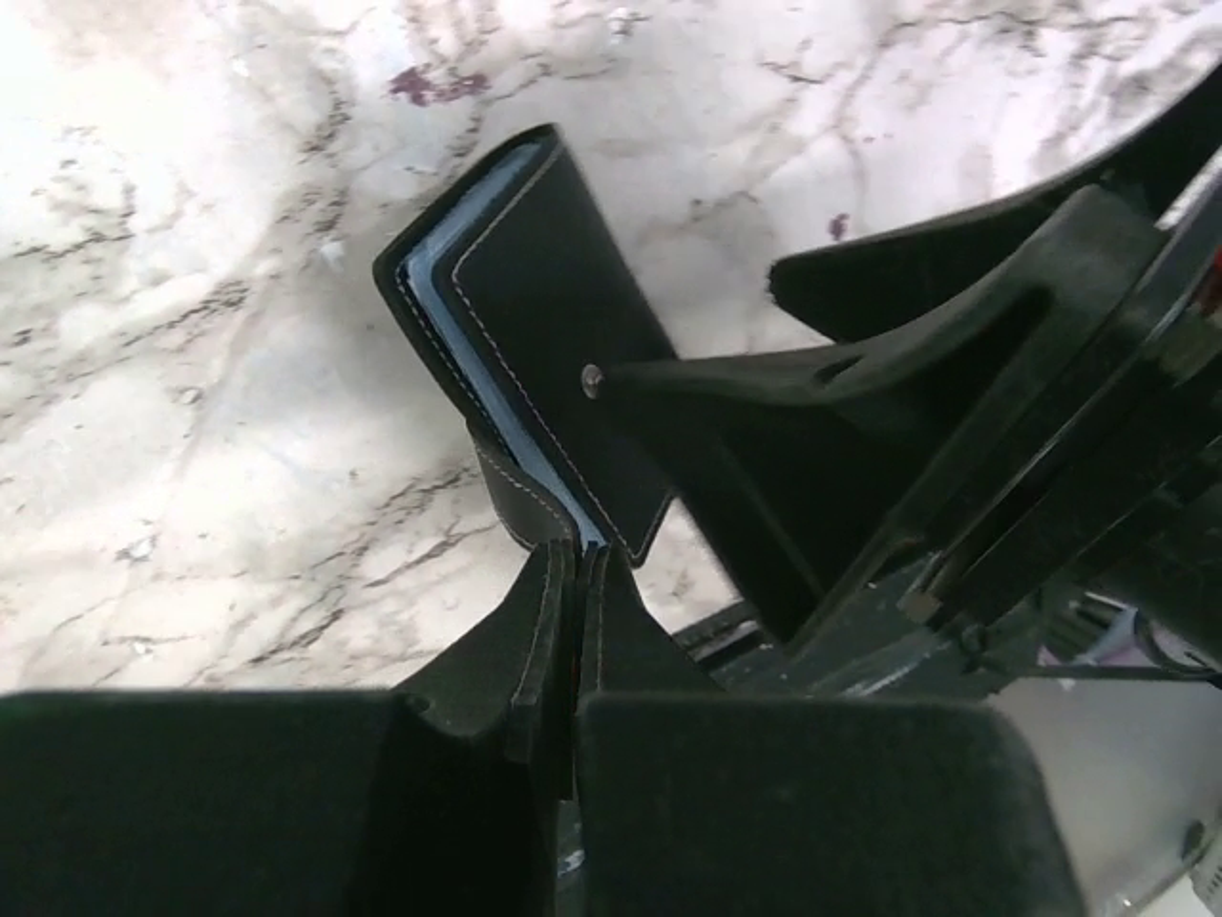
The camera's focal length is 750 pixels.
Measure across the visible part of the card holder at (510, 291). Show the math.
True span ≈ 11.0 cm
Opposite edges: (455, 183), (646, 547)
Apparent span = sqrt((646 - 455)^2 + (547 - 183)^2) = 411 px
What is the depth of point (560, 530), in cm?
16.9
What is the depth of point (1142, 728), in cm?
56.5
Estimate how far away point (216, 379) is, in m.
0.19
